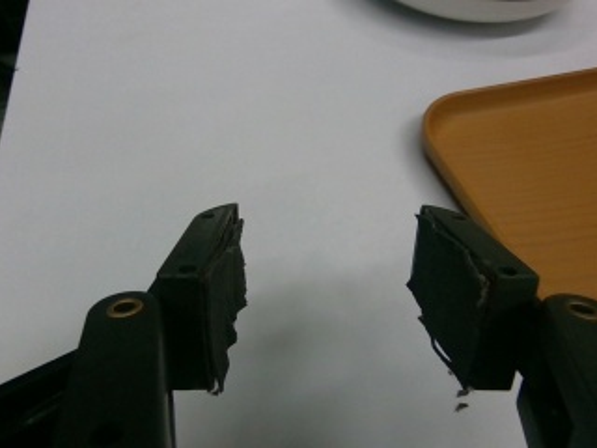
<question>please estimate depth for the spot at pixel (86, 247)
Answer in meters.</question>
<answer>roughly 0.170 meters</answer>
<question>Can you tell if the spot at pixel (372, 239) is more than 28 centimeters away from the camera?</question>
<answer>no</answer>
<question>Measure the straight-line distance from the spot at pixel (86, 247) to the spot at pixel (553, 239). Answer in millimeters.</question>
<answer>roughly 202 millimeters</answer>
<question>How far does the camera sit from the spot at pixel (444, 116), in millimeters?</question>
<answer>roughly 217 millimeters</answer>
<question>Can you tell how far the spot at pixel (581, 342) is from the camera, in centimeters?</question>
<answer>roughly 6.2 centimeters</answer>
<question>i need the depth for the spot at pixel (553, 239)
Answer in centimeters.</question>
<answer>roughly 17.8 centimeters</answer>
